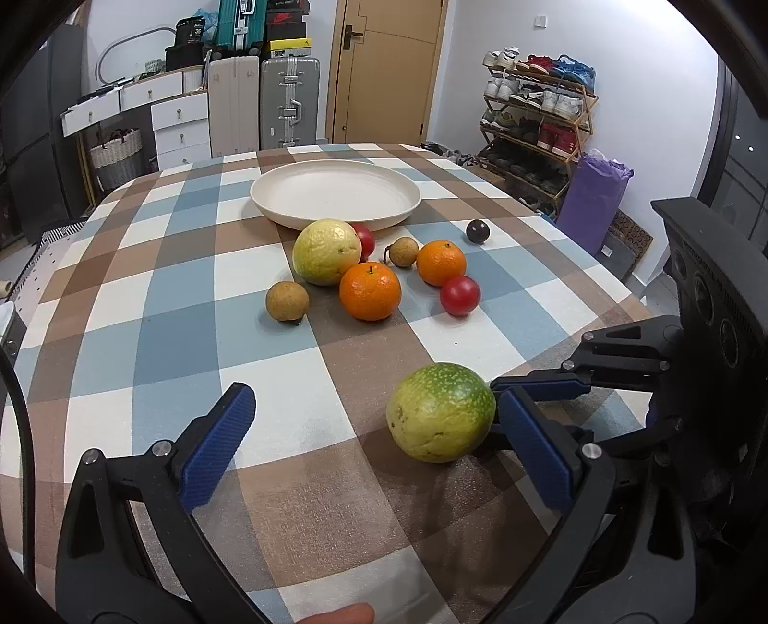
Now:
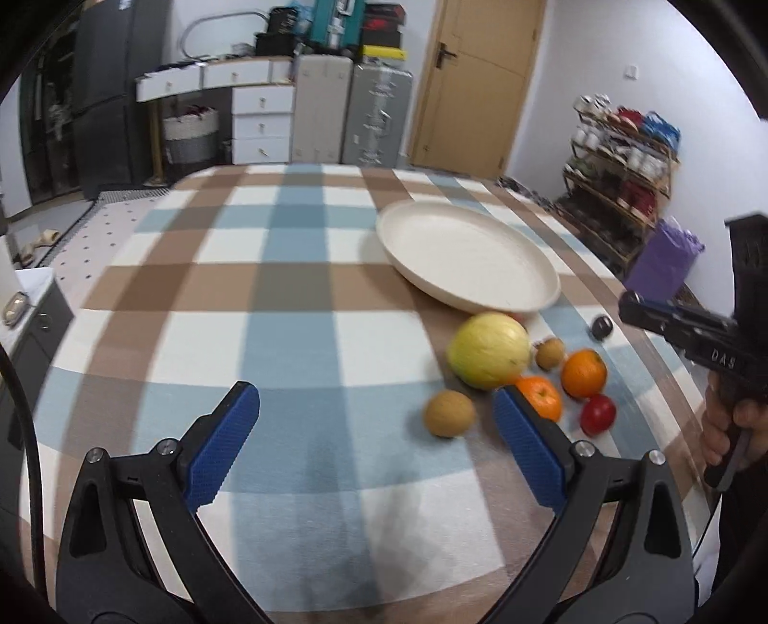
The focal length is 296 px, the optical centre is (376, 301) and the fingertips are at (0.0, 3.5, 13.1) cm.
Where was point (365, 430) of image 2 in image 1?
[225, 327]
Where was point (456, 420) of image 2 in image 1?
[285, 300]
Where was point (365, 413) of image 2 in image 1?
[227, 316]
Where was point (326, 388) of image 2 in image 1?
[200, 304]
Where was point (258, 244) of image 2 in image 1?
[165, 225]
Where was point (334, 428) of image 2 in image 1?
[203, 329]
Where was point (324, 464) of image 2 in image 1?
[192, 355]
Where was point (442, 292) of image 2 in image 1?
[301, 221]
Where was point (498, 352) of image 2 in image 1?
[324, 246]
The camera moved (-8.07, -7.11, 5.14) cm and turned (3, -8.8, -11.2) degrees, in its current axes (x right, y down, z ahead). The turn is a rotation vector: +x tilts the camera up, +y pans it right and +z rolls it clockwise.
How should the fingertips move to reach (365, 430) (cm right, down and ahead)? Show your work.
In image 1: (225, 327)
Lens distortion: too large to triangulate
Estimated depth ≈ 17.7 cm
Right of the camera ≈ -0.7 cm
Down from the camera ≈ 8.3 cm
From the fingertips = (right, down, depth) − fingertips = (-0.7, 8.3, 17.7) − (0.0, 3.5, 13.1) = (-0.7, 4.8, 4.6) cm
Between the fingers? no
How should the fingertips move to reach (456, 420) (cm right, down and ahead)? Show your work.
In image 1: (285, 300)
Lens distortion: too large to triangulate
Estimated depth ≈ 16.2 cm
Right of the camera ≈ 4.7 cm
Down from the camera ≈ 7.1 cm
From the fingertips = (right, down, depth) − fingertips = (4.7, 7.1, 16.2) − (0.0, 3.5, 13.1) = (4.7, 3.6, 3.1) cm
Between the fingers? no
